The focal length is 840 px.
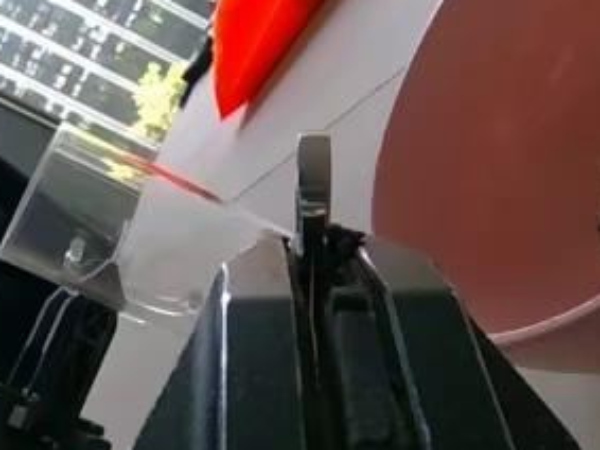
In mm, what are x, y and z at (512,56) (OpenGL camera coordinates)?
(53, 42, -216)

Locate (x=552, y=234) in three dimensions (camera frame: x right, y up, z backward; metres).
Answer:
(0.062, -0.002, -0.214)

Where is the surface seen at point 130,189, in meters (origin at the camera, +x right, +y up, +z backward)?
(-0.069, 0.014, -0.340)

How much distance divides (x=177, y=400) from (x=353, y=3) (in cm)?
46.0

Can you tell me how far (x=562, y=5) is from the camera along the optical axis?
0.687ft

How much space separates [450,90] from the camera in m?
0.22

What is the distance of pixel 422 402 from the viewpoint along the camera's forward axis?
6.7 centimetres

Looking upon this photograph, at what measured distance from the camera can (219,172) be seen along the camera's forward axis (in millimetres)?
625

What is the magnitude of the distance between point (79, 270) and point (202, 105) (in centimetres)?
46.2

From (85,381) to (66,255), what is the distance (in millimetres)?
61

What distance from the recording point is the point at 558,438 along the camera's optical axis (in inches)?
2.70

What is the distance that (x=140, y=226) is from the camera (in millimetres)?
340

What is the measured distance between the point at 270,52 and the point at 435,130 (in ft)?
1.25

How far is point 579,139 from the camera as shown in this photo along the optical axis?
0.21 meters

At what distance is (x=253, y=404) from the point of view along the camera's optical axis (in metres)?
0.07

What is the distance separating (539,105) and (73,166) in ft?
0.62

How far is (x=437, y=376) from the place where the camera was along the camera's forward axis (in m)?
0.07

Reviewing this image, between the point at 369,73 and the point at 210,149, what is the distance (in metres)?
0.28
